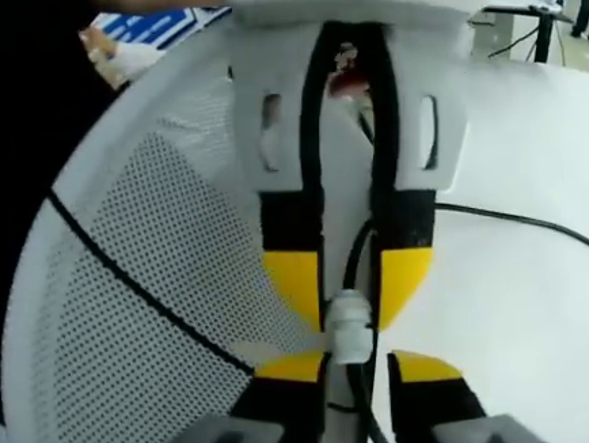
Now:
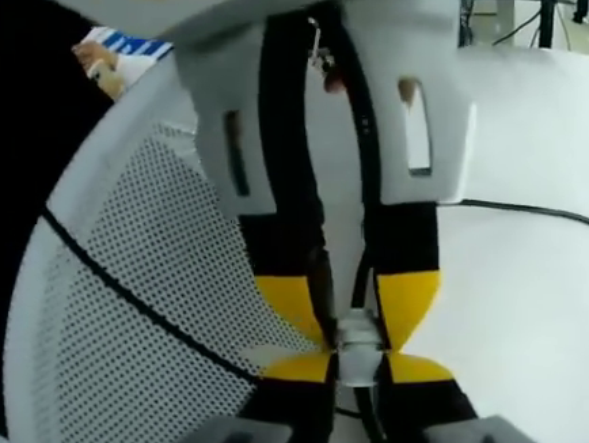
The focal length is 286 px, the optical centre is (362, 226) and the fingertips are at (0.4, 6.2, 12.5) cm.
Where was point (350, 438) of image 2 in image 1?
[339, 436]
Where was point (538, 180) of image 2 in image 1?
[524, 189]
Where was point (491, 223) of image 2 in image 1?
[478, 229]
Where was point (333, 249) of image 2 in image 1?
[327, 236]
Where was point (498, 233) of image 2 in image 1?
[484, 238]
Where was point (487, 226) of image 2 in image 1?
[474, 231]
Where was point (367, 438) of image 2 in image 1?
[353, 434]
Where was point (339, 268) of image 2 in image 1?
[333, 253]
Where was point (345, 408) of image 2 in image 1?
[336, 402]
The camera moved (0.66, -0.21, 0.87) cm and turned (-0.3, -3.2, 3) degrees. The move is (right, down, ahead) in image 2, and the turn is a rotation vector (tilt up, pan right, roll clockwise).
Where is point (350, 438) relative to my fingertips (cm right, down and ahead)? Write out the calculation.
Match in image 1: (339, 436)
Lens distortion: too large to triangulate
Depth ~ 18.1 cm
Right of the camera ~ -0.9 cm
Down from the camera ~ 16.7 cm
Offset = (right, down, depth) - fingertips = (-0.9, 16.7, 18.1) - (0.4, 6.2, 12.5) = (-1.3, 10.5, 5.6) cm
Is that point where the fingertips would close? no
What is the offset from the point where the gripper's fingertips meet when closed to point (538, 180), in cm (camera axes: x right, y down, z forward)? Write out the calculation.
Match in image 1: (524, 189)
Lens distortion: too large to triangulate
Depth ~ 27.3 cm
Right of the camera ~ 19.7 cm
Down from the camera ~ -5.2 cm
Offset = (right, down, depth) - fingertips = (19.7, -5.2, 27.3) - (0.4, 6.2, 12.5) = (19.3, -11.4, 14.8) cm
Is that point where the fingertips would close? no
